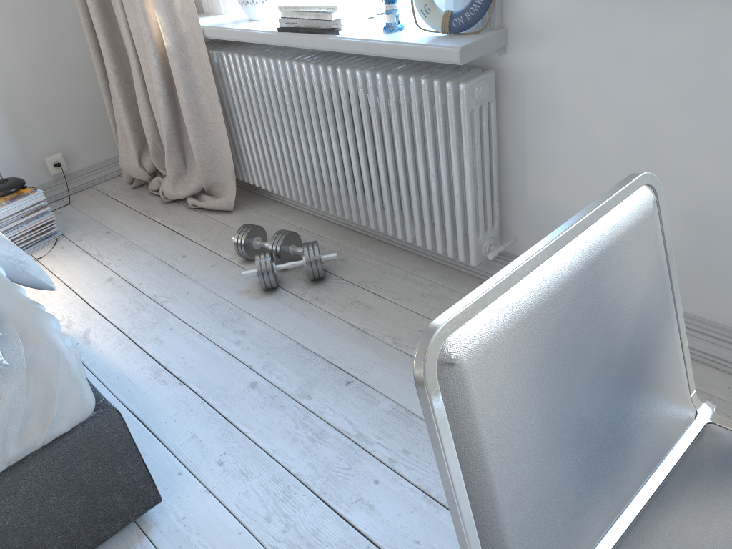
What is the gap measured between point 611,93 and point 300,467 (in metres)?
1.13

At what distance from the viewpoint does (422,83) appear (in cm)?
169

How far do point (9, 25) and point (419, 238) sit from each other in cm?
215

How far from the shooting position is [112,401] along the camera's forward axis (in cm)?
177

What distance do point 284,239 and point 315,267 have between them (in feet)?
0.60

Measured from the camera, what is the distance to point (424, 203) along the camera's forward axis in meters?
1.91

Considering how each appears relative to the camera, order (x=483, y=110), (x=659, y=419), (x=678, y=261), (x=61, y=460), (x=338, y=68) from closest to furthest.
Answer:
(x=659, y=419)
(x=61, y=460)
(x=678, y=261)
(x=483, y=110)
(x=338, y=68)

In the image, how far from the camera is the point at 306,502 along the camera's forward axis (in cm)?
139

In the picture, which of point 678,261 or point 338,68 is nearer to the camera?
point 678,261

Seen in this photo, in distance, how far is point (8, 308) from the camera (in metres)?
1.22

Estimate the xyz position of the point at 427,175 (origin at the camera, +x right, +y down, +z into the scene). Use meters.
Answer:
(0.18, -0.33, 1.86)

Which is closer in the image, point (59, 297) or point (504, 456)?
point (504, 456)

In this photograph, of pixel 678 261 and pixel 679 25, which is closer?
pixel 679 25

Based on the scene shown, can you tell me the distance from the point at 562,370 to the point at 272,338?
1355 mm

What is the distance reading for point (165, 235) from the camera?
2616 millimetres

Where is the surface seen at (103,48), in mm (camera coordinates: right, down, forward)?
(-1089, -986, 2627)

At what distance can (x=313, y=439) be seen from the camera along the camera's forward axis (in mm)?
1537

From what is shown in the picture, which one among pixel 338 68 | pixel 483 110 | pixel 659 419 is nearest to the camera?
pixel 659 419

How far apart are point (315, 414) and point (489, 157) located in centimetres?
84

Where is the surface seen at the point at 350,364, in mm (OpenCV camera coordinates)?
(-43, 216, 1757)

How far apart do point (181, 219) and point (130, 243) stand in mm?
239

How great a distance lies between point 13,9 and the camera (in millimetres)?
2784

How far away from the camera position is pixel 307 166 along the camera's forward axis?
228cm
